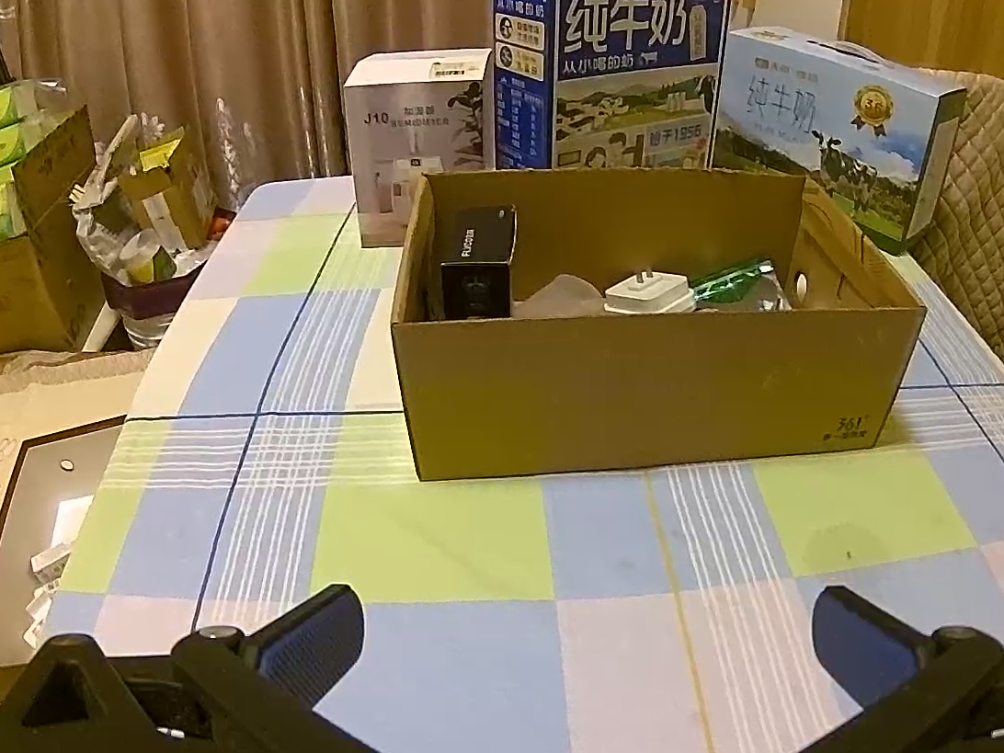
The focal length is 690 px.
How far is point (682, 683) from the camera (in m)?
0.347
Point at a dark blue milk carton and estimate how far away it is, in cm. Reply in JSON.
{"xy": [618, 83], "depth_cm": 57.7}
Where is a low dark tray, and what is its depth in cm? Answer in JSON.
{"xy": [29, 542], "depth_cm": 61.4}
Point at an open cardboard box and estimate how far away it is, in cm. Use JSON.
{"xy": [655, 395], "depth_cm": 42.1}
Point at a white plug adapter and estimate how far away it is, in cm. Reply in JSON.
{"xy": [647, 294], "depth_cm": 54.9}
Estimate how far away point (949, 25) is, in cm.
73.6
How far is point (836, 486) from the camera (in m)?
0.462
